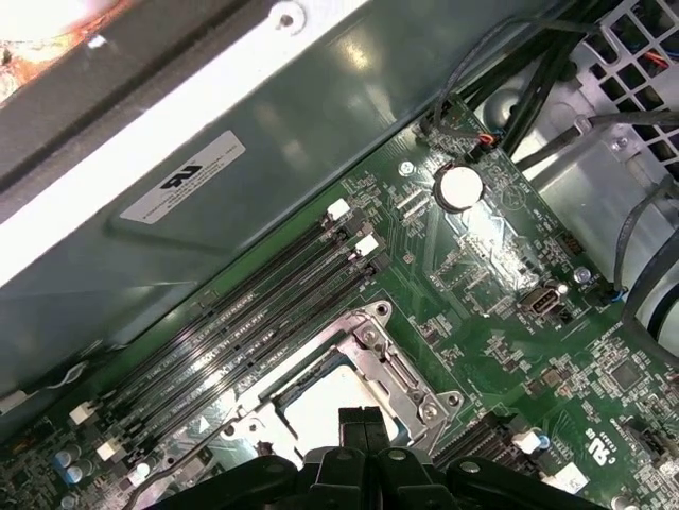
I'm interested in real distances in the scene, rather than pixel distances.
Operator: Please give distance of the spot at pixel column 567, row 454 from the spot at pixel column 452, row 383. Reply in plain English.
Robot: The straight-line distance between the spot at pixel column 567, row 454 and the spot at pixel column 452, row 383 is 2.6 inches.
Operator: Give the 3D distance separating the spot at pixel column 505, row 332 and the spot at pixel column 193, row 448. Reply in plain English.
Robot: Straight-line distance, the spot at pixel column 505, row 332 to the spot at pixel column 193, row 448: 6.4 inches.
Operator: Based on this photo, what's the distance between the spot at pixel column 360, row 438 and the spot at pixel column 562, row 277? Reply in plain English.
Robot: Straight-line distance, the spot at pixel column 360, row 438 to the spot at pixel column 562, row 277: 5.4 inches.
Operator: Are the camera and the spot at pixel column 193, row 448 separated by more than 14 inches?
Robot: No
Operator: quick q: the spot at pixel column 419, row 65 farther from cam than the spot at pixel column 567, row 454?
Robot: No
Operator: Camera-to-spot at pixel column 360, row 438 range? Reply in plain English.
Robot: From the viewpoint of this photo, the spot at pixel column 360, row 438 is 5.0 inches away.
Operator: What's the distance from my viewpoint to the spot at pixel column 562, row 277? Reply in plain English.
Robot: The estimated depth of the spot at pixel column 562, row 277 from the camera is 8.1 inches.
